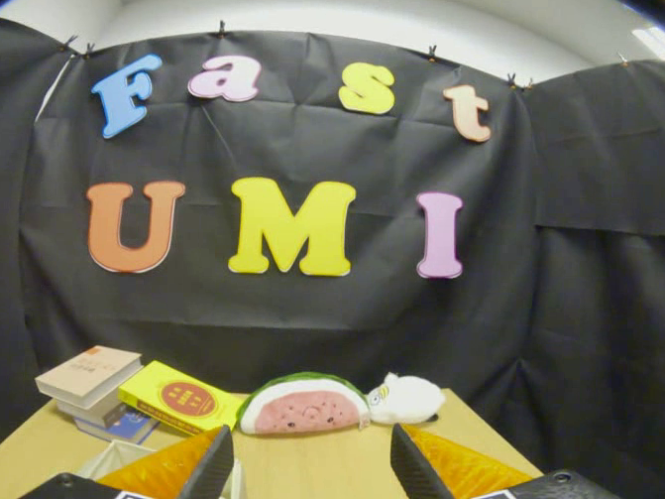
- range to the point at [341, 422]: 60.7 centimetres
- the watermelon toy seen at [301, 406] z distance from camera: 59.2 centimetres
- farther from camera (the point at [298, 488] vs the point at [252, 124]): the point at [252, 124]
